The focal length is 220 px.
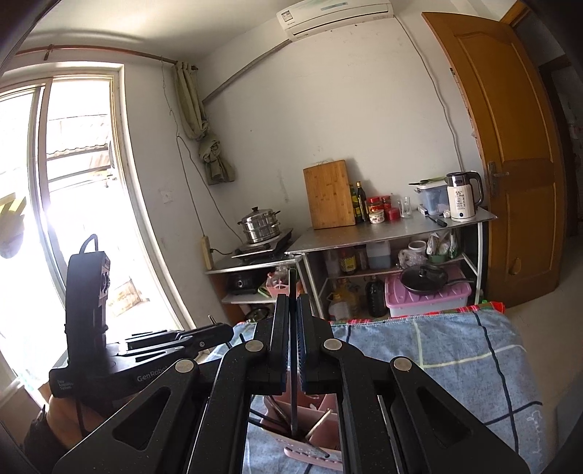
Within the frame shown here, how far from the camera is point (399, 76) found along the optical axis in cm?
106.4

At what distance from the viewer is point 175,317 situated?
133.3 cm

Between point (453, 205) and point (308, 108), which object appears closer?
point (453, 205)

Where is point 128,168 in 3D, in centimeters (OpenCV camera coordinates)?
(-102.9, -48.4, 109.9)

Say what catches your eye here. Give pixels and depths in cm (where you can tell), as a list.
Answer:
- chopstick (292, 350)
- pink caddy (328, 431): 22.8 cm

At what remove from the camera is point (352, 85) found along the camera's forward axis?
1.215 m

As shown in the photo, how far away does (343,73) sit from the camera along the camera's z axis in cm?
120.0

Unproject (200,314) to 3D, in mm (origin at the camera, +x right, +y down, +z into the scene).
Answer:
(-624, 481, 1421)

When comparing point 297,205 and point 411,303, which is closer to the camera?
point 411,303

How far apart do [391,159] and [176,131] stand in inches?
60.64

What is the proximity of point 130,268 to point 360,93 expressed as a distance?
12.881 feet

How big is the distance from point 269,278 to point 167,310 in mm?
763

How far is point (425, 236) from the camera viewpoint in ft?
4.449

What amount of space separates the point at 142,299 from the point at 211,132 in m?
3.222

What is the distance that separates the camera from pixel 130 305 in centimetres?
313.9

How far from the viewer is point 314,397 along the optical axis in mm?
281

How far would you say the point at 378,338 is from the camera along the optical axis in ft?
1.499

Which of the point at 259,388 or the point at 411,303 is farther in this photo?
the point at 411,303
